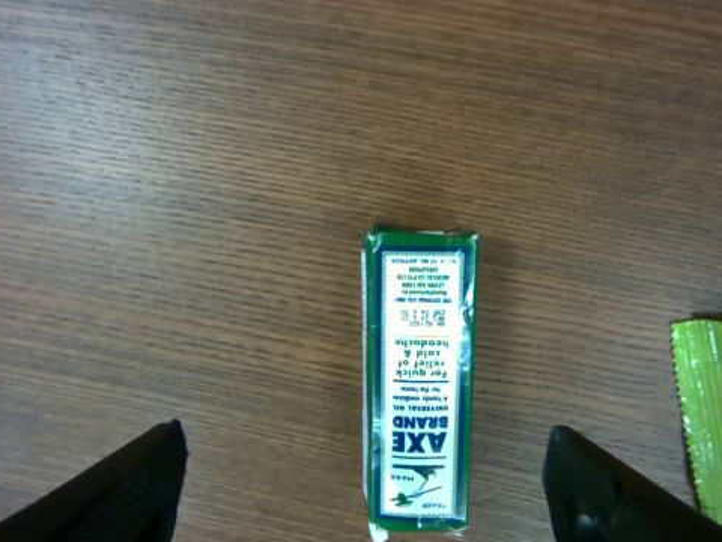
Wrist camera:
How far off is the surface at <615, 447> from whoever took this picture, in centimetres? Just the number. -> 17.2
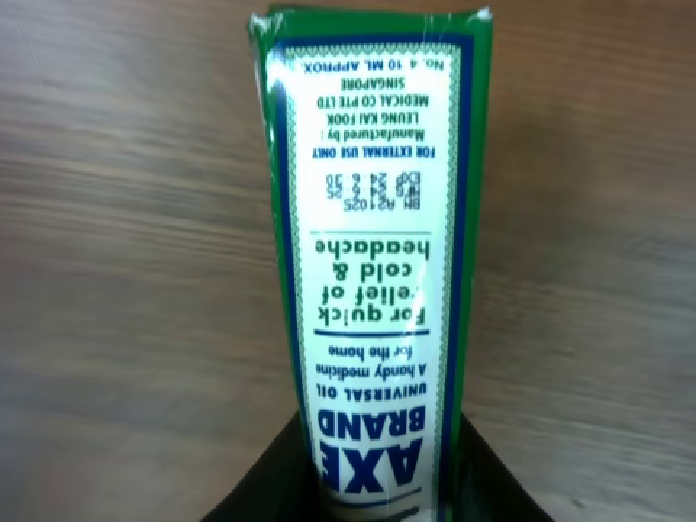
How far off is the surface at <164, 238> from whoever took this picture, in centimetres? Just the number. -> 13.3
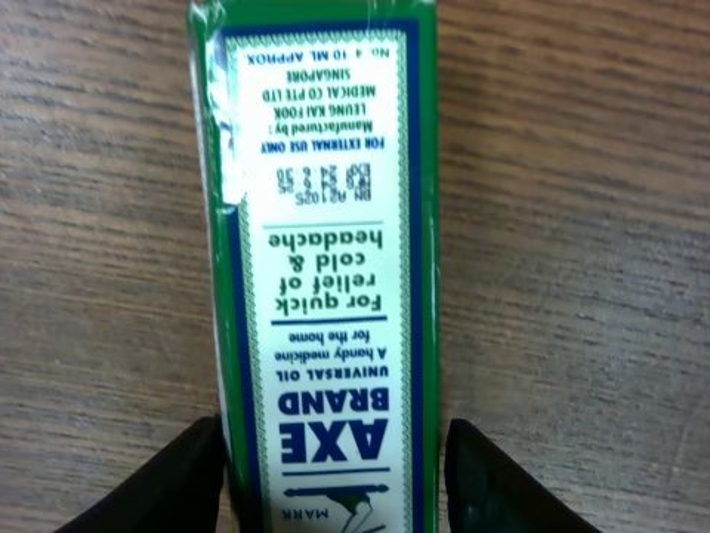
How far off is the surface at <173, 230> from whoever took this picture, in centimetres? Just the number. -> 9.0
